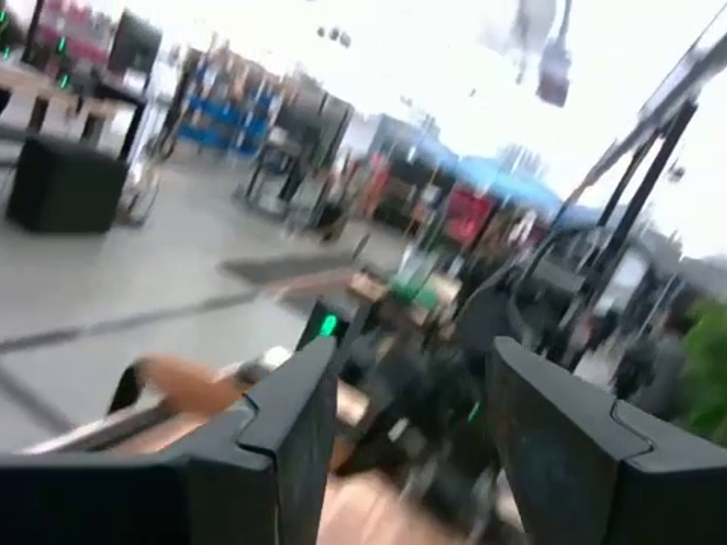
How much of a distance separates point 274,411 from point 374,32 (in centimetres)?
584.4

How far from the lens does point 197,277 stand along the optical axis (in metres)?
3.56

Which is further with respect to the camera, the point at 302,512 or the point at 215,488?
the point at 302,512

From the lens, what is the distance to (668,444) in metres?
0.06

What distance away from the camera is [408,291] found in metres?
2.04

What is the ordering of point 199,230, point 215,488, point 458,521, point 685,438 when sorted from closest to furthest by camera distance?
point 215,488 < point 685,438 < point 458,521 < point 199,230

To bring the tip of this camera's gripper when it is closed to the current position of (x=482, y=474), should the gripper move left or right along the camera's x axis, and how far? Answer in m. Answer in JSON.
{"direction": "right", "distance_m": 0.159}

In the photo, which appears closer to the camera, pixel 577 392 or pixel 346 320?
pixel 577 392

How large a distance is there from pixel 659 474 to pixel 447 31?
5757 mm

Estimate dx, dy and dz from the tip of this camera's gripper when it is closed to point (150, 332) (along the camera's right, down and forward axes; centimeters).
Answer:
(-114.0, 29.7, 251.3)

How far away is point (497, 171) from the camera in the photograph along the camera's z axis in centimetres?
524.7

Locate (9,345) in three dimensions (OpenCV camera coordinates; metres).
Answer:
(-1.458, 0.303, 2.046)

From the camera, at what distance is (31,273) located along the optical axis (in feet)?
8.69

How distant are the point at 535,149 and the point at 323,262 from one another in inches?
100.55

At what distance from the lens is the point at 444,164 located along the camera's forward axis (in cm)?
542.7

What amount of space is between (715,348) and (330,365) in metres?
0.55

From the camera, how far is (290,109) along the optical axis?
5.72 meters

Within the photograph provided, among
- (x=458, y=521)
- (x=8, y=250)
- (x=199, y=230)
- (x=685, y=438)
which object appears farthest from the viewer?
(x=199, y=230)

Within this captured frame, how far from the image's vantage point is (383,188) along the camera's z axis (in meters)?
5.68

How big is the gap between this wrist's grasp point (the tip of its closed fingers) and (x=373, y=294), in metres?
1.71

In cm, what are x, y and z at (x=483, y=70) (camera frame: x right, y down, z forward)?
(127.4, -213.5, 513.7)

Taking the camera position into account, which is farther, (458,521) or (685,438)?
(458,521)

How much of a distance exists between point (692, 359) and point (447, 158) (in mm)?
5106

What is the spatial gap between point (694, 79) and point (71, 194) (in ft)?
11.79

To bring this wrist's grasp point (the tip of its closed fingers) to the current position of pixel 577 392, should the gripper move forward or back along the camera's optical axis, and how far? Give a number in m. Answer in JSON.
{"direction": "back", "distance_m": 0.033}

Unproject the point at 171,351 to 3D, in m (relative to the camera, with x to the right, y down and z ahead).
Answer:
(-0.978, 0.407, 2.527)

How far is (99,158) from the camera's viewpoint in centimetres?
321.2
